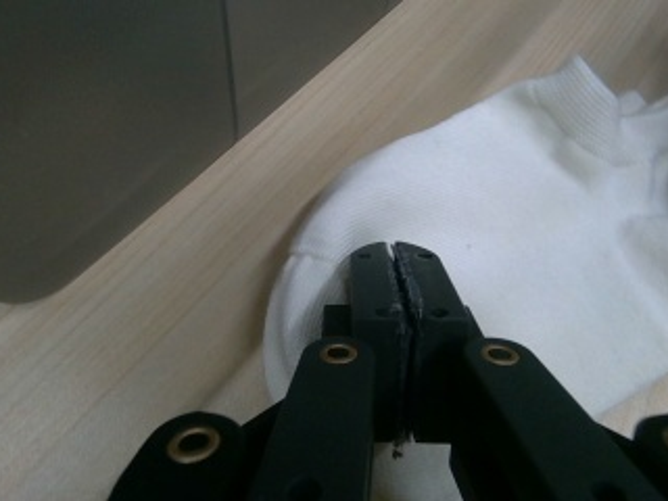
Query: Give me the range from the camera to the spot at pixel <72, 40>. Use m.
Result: 0.068
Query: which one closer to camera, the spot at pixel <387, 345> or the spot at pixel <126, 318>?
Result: spot at pixel <387, 345>
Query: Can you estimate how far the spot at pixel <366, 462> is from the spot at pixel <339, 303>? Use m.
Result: 0.046
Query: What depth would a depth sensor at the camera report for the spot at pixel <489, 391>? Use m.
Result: 0.060
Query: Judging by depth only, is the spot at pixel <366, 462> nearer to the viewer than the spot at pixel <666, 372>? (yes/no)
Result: Yes
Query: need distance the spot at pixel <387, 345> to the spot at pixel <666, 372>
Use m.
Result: 0.068
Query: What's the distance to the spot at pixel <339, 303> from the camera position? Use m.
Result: 0.094
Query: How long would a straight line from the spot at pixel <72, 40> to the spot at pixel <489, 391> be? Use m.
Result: 0.078
